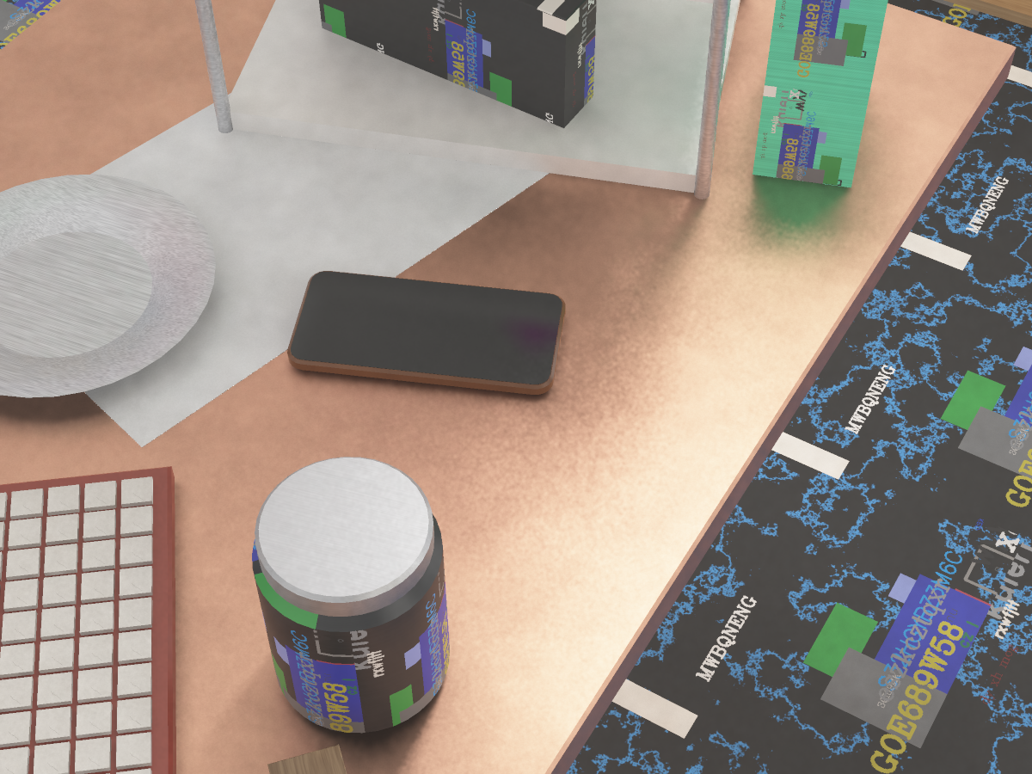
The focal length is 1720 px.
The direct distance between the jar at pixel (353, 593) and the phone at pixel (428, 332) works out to 27.1 cm.
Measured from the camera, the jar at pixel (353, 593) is 74.0 cm away.
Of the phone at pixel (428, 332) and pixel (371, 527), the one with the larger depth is the phone at pixel (428, 332).
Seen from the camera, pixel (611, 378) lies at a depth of 97.0 cm.
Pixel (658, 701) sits 165.4 cm from the camera.
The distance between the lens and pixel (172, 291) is 100.1 cm.
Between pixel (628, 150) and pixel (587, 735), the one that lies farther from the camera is pixel (628, 150).
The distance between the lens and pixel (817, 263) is 102.7 cm.
